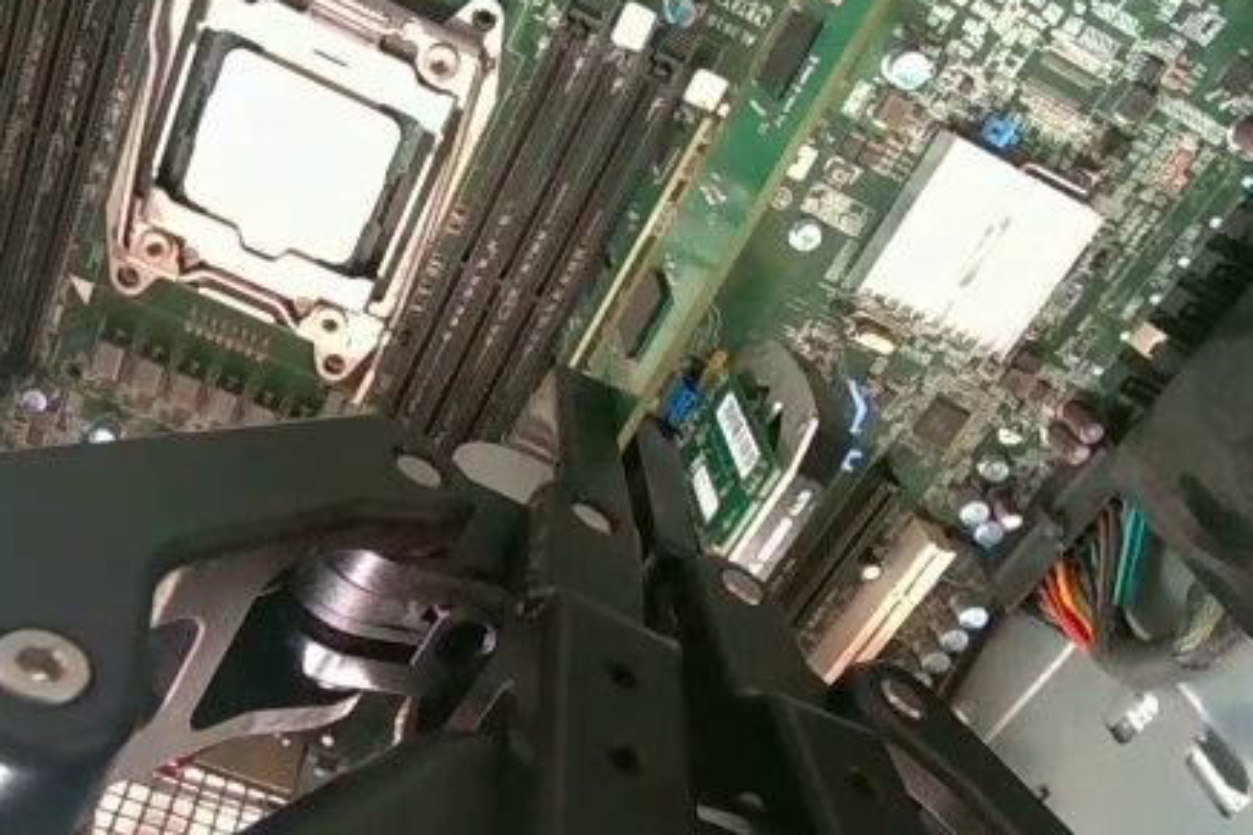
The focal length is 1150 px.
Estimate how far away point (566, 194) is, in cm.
27.6
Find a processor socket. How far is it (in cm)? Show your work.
Location: (312, 116)
Edges: (146, 66), (450, 203)
Span in pixels = sqrt((450 - 146)^2 + (203 - 66)^2) = 333 px
Physical span ≈ 7.6 cm
Distance = focal length * physical span / span in pixels = 1150 * 7.6 / 333 = 26.2 cm
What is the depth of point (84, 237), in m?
0.284
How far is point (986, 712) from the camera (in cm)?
33.2
